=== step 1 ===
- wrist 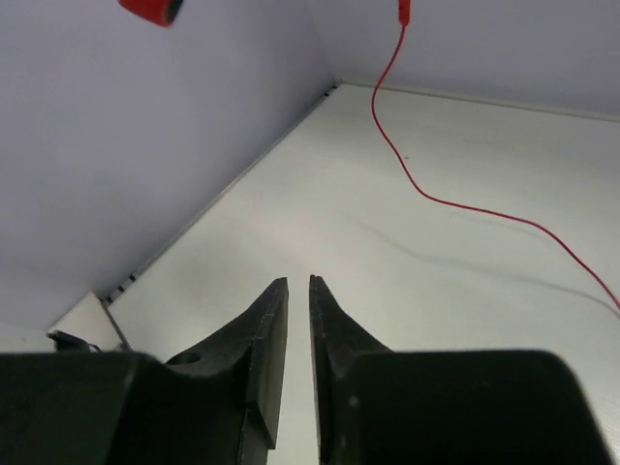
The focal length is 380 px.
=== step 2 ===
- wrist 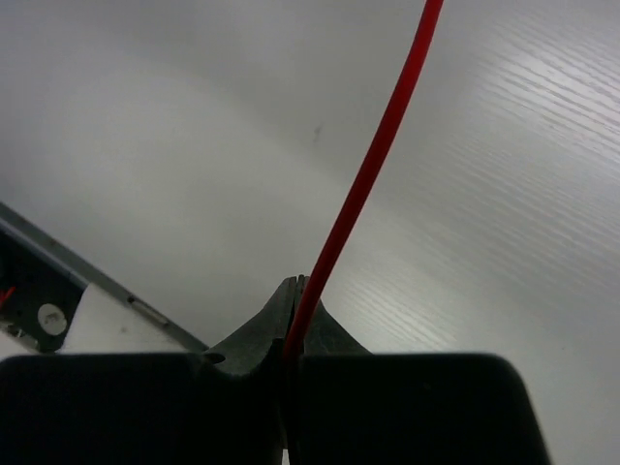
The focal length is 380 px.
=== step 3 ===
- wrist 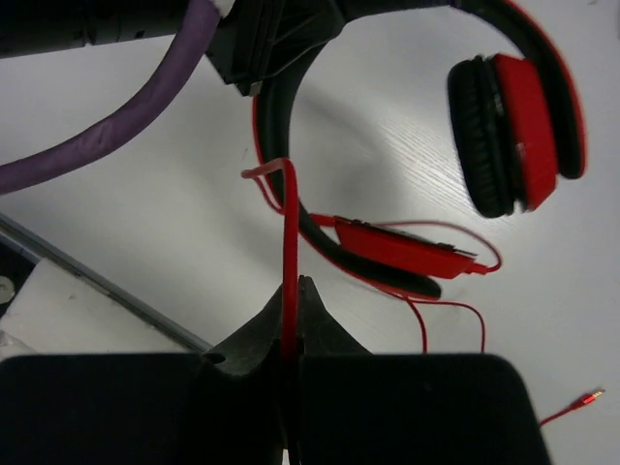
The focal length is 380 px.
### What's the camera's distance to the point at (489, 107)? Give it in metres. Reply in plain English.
The point at (489, 107) sits about 0.181 m away.

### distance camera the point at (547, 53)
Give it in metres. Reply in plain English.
0.187 m.

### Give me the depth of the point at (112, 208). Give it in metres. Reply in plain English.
Somewhere near 0.388 m.

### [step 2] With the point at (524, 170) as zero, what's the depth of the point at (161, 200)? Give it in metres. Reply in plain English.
0.068 m, approximately.

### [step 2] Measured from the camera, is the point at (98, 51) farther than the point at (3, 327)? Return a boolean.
False

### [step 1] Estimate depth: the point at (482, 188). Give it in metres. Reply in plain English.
Around 0.546 m.

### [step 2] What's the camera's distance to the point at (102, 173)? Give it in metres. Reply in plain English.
Estimated at 0.297 m.

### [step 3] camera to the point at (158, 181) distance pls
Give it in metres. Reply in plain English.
I'd say 0.387 m.

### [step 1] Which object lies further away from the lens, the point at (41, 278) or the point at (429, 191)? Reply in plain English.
That's the point at (41, 278).

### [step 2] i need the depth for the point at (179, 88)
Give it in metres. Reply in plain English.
About 0.266 m.

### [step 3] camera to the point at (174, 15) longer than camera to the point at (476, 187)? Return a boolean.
False

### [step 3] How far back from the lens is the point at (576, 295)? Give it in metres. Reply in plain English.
Looks like 0.395 m.

